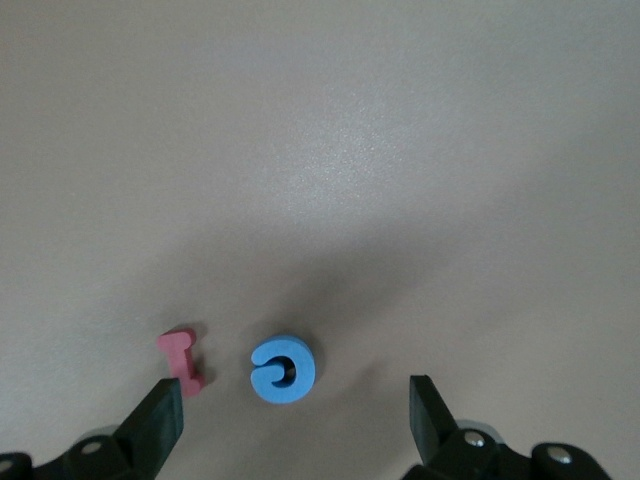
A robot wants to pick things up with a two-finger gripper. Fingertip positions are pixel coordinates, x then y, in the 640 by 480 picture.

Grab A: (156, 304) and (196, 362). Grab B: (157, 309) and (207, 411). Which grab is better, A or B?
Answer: B

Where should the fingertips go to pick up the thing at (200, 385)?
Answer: [[172, 424], [198, 291]]

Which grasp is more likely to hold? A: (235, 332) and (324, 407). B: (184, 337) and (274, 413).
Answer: A

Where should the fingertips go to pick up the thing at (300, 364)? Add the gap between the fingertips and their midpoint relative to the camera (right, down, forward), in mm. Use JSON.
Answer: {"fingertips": [[230, 356], [337, 375]], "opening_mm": 54, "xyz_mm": [-19, 61, 190]}

